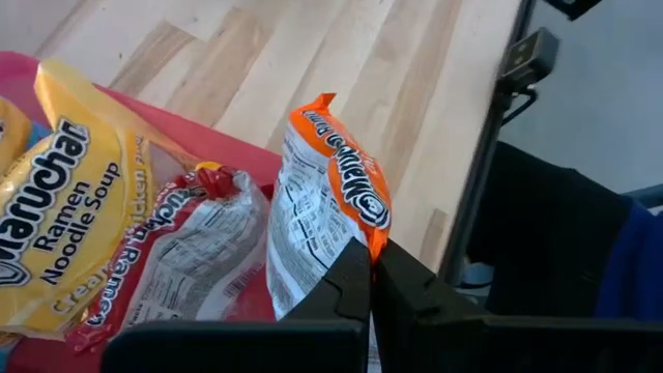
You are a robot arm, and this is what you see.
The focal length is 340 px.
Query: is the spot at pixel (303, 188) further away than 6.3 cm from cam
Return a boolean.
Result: true
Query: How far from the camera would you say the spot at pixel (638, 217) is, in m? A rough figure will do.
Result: around 0.60 m
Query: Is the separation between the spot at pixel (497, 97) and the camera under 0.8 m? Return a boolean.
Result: true
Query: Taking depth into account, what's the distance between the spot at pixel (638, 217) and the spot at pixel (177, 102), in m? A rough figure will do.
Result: around 0.77 m
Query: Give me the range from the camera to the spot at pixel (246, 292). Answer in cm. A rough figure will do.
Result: around 21 cm
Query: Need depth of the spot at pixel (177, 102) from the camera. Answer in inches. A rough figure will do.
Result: around 11 in
